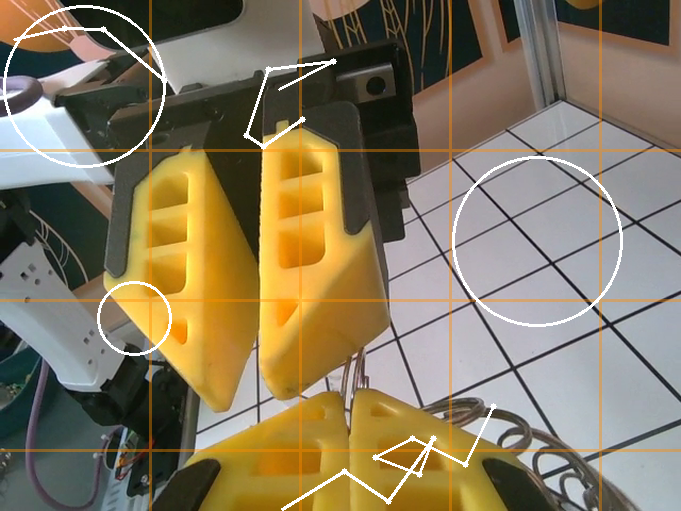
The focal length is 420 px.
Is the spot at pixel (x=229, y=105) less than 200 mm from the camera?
Yes

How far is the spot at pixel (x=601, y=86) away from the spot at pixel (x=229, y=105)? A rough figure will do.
677 mm

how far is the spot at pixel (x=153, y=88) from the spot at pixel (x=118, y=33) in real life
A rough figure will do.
100 mm

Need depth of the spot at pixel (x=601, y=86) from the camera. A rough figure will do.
613 mm

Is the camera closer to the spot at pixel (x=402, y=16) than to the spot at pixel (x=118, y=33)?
No

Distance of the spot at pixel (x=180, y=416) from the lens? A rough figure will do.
580 mm

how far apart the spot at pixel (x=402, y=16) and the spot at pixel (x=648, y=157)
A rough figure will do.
397 mm

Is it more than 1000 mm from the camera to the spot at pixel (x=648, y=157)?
No

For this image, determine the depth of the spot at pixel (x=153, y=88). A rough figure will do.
203 mm

